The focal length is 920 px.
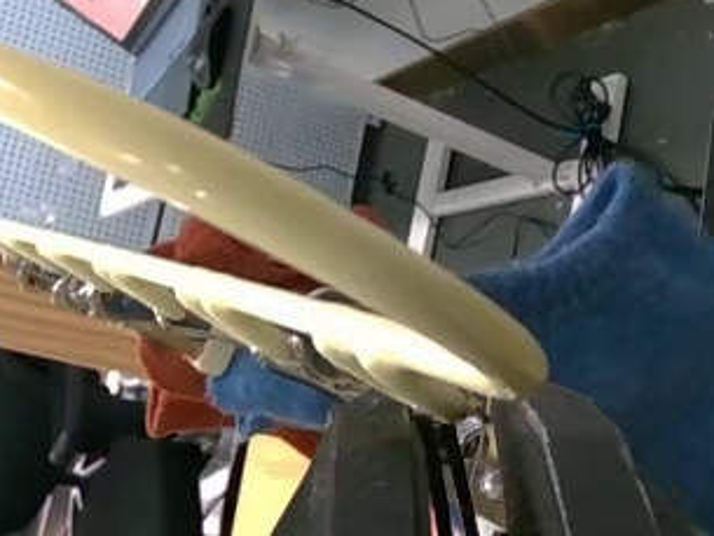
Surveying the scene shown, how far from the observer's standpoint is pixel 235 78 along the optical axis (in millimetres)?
1152

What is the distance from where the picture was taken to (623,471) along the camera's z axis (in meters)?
0.073

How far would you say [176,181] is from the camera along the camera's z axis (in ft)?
0.220

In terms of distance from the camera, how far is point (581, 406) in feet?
0.263

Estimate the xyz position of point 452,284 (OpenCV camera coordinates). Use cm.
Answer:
(0.8, 0.1, 7.7)

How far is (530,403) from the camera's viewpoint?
0.080m

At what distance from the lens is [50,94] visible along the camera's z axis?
0.222ft

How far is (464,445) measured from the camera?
91 millimetres

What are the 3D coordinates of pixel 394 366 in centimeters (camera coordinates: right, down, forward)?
(0.4, 0.9, 8.5)

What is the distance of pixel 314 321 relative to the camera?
3.46 inches

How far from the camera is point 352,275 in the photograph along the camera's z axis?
2.85 inches

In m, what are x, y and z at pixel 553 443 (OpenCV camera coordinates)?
(0.017, 0.015, 0.075)
